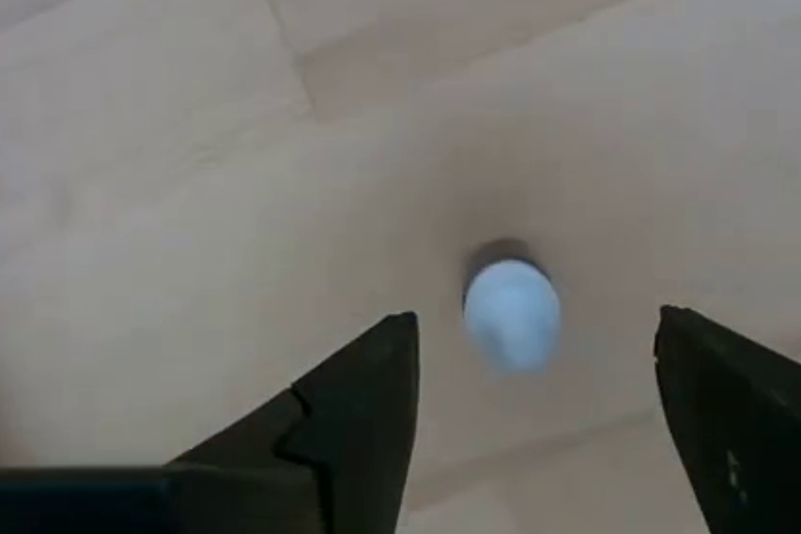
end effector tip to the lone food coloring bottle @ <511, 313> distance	1.4 centimetres
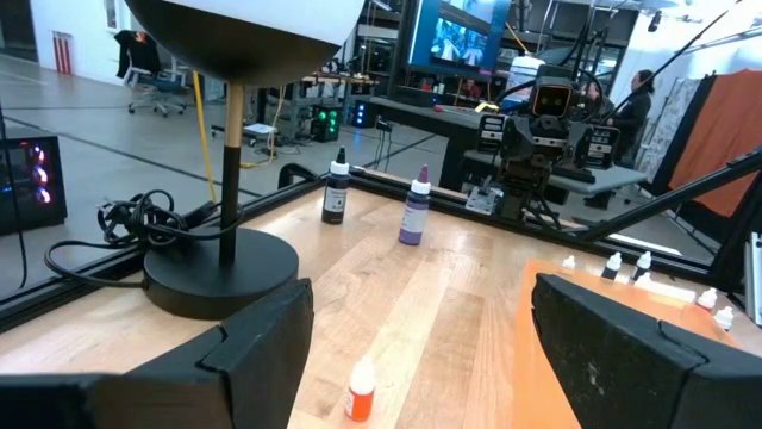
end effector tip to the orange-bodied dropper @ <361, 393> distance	19.5 centimetres
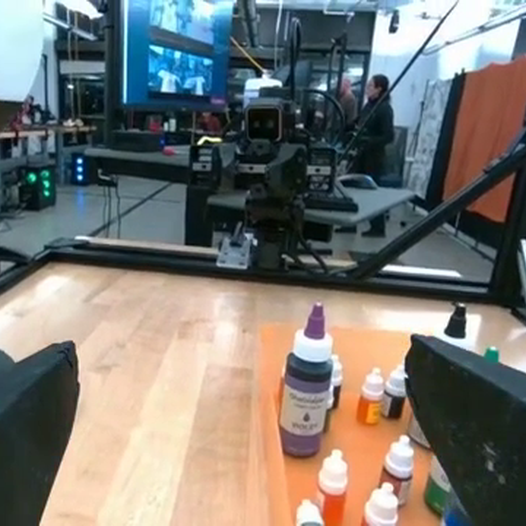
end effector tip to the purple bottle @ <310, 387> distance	26.1 centimetres
